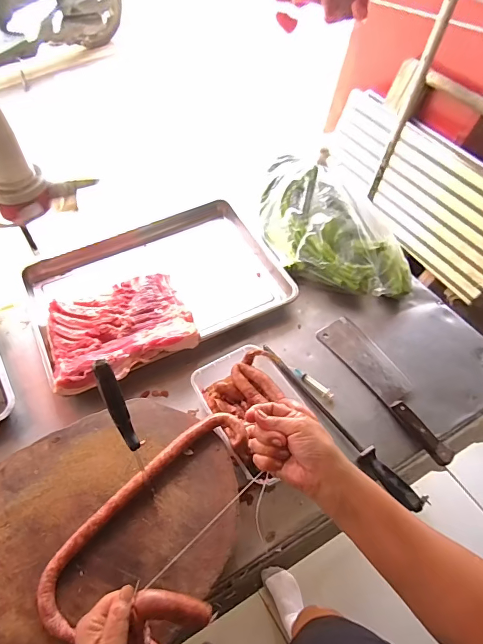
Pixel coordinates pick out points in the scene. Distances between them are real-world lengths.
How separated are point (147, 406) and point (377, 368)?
0.488 metres

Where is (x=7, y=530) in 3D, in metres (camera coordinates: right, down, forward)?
(-0.370, 0.330, 0.544)

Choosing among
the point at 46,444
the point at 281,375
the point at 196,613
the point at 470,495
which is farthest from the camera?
the point at 470,495

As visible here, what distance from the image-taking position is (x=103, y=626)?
0.334 m

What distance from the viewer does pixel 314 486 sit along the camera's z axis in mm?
421

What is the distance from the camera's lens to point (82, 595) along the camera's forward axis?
0.500 metres

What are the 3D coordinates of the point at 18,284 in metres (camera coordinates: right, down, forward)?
(-0.520, -0.084, 0.871)

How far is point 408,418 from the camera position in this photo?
2.598 feet

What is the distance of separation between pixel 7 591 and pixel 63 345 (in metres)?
0.455

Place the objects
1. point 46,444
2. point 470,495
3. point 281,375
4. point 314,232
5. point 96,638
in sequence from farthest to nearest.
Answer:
point 470,495 → point 314,232 → point 281,375 → point 46,444 → point 96,638

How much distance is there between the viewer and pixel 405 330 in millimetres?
940

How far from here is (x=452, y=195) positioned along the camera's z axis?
136.6 cm

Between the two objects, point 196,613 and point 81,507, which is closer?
point 196,613

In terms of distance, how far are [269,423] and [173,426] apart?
28.2 centimetres

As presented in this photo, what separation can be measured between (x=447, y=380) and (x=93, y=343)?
0.758 m

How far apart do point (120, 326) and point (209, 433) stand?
1.050ft

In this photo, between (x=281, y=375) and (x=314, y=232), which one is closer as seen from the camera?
(x=281, y=375)

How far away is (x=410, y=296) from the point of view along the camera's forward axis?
97.2 centimetres

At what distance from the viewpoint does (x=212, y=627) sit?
3.353ft

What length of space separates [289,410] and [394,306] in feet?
1.874

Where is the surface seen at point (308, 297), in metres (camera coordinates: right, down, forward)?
(0.150, -0.049, 0.963)

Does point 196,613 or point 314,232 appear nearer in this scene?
point 196,613

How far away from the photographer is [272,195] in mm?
1003
